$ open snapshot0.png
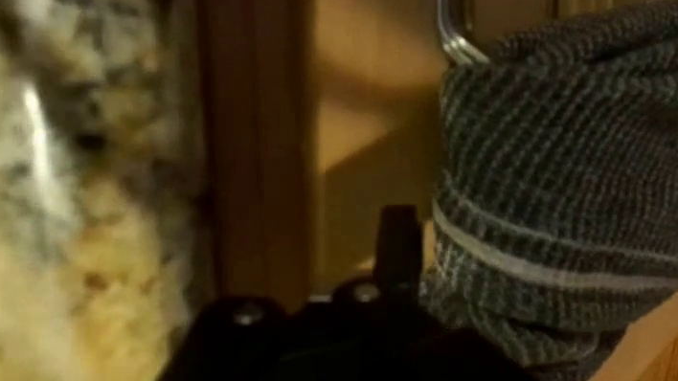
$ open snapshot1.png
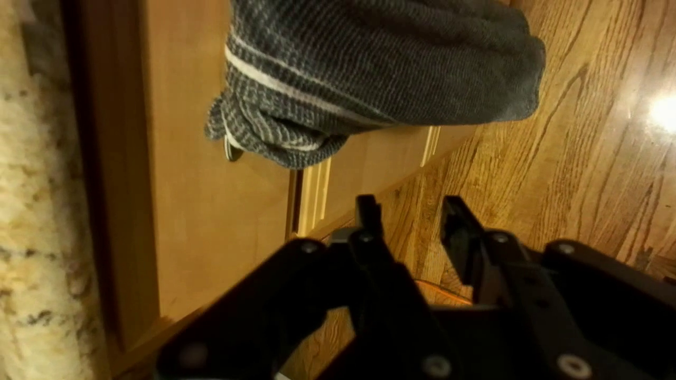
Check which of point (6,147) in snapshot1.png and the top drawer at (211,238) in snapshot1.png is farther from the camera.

The top drawer at (211,238) in snapshot1.png sits farther back.

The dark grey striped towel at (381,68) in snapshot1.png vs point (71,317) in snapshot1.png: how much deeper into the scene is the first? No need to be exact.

It's 84 mm farther away.

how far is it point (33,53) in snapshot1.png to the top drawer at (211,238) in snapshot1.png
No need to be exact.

Estimated: 137 mm.

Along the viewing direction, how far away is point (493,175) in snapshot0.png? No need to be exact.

That's 175 mm.

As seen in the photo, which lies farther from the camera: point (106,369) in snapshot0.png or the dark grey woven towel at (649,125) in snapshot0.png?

The dark grey woven towel at (649,125) in snapshot0.png is the more distant one.

